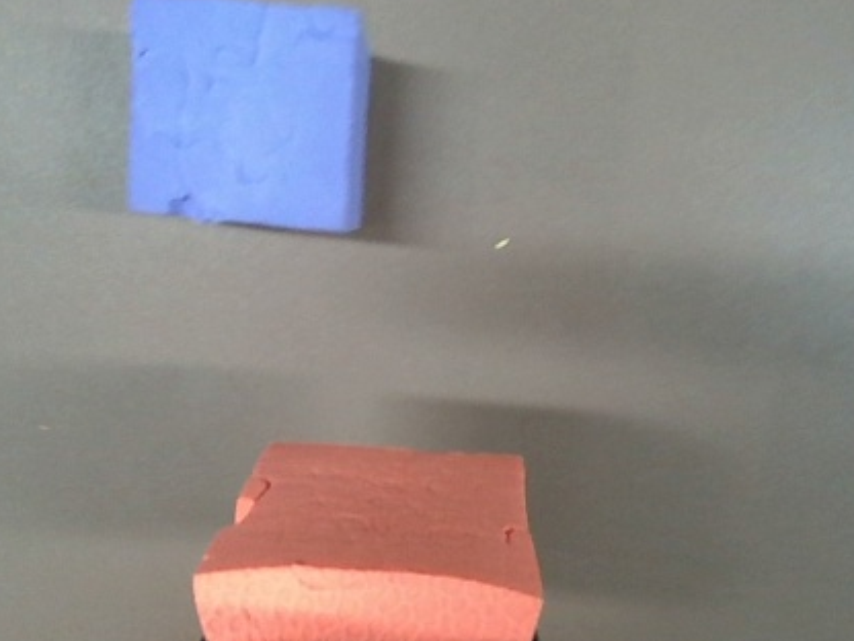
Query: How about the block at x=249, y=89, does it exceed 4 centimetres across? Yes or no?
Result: Yes
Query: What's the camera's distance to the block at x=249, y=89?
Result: 21.6 centimetres
